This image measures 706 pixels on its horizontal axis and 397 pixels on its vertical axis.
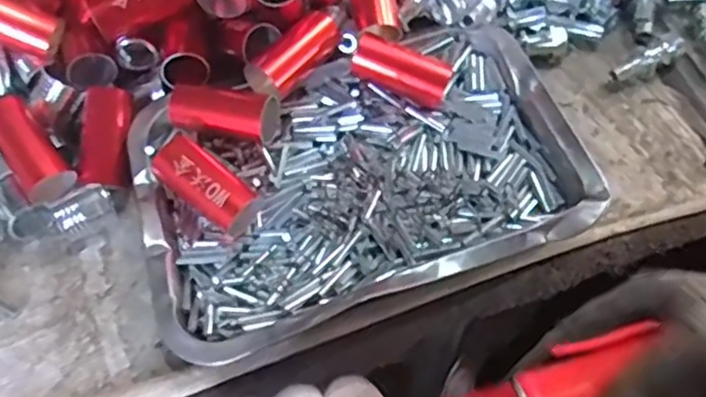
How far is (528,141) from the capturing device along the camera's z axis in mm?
417

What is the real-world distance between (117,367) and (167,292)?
53 millimetres

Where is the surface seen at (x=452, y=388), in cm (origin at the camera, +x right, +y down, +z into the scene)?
(13.0, 24.6, 86.6)

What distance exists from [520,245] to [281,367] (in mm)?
149

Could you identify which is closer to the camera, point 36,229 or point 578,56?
point 36,229

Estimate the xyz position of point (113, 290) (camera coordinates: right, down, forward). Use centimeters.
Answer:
(-14.3, 5.4, 39.7)

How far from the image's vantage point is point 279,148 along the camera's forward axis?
41.8cm

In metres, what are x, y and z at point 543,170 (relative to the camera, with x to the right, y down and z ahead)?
(0.116, -0.017, 0.405)

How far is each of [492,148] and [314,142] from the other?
11.1cm

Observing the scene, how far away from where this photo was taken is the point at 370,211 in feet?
1.31

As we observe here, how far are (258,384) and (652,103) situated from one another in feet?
1.02

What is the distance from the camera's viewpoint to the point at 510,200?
0.40 metres

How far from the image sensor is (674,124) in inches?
17.21

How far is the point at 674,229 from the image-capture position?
397 millimetres

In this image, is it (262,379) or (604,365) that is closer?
(604,365)

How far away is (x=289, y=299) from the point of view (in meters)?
0.37

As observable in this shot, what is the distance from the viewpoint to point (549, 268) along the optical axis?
0.39m

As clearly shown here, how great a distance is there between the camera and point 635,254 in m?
0.40

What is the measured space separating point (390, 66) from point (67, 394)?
0.27 meters

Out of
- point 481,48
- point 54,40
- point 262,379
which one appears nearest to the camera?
point 262,379

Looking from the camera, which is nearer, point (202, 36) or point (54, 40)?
point (54, 40)

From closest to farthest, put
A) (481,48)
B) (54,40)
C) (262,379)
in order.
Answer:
(262,379) < (54,40) < (481,48)

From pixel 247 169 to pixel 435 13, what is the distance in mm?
168
